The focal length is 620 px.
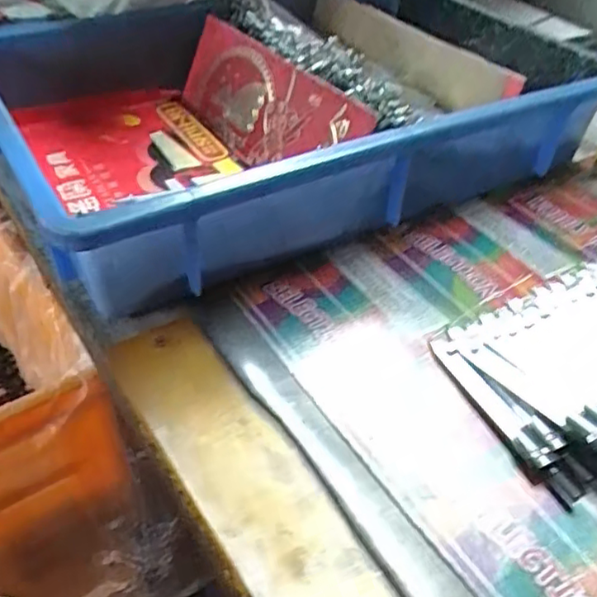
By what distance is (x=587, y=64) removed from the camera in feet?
1.565

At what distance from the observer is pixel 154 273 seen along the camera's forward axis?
0.345m

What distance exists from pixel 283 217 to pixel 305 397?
11.0 centimetres

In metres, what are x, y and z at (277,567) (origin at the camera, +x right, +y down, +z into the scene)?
(-0.009, 0.112, 0.249)

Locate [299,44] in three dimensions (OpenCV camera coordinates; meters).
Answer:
(0.001, -0.188, 0.472)

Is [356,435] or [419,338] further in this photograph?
[419,338]

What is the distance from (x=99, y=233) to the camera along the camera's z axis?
0.296 m

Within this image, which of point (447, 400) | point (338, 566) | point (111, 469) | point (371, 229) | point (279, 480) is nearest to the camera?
point (338, 566)

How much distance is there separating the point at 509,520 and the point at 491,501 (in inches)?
0.44

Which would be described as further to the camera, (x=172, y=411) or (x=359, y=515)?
(x=172, y=411)

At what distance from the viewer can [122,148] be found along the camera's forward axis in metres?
0.520

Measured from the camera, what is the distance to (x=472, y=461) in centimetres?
29.7

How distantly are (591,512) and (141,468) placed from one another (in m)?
0.391

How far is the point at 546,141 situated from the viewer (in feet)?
1.482

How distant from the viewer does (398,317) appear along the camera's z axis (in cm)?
37.2

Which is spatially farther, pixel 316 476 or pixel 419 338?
pixel 419 338

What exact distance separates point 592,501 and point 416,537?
86mm

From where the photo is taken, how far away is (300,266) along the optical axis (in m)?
0.401

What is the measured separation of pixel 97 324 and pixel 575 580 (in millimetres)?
276

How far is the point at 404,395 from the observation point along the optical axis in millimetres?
323

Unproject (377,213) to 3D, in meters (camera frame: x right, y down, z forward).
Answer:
(0.053, -0.056, 0.417)

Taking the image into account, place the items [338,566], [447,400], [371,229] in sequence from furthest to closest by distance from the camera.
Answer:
1. [371,229]
2. [447,400]
3. [338,566]

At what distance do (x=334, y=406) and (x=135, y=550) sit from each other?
359mm
